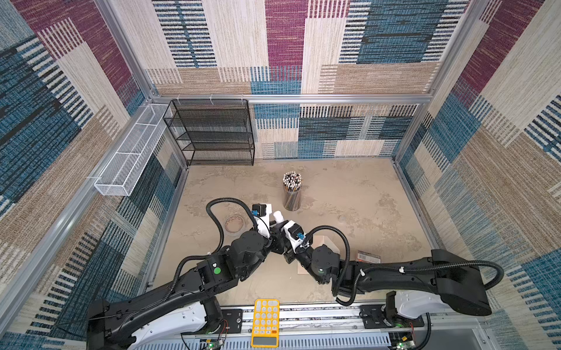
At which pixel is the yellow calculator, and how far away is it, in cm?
(266, 315), 74.8 cm
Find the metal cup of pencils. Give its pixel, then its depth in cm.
(292, 180), 89.2 cm
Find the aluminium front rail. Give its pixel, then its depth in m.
(318, 323), 0.749 m
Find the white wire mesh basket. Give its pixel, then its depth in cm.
(118, 177), 71.3 cm
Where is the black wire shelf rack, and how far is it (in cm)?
(207, 132), 111.5 cm
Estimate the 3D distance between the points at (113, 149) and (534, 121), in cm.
121.6
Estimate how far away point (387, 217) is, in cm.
100.0
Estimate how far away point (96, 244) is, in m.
0.678
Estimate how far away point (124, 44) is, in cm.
76.9
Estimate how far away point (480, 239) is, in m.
0.749
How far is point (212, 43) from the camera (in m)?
0.792
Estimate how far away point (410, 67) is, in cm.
87.9
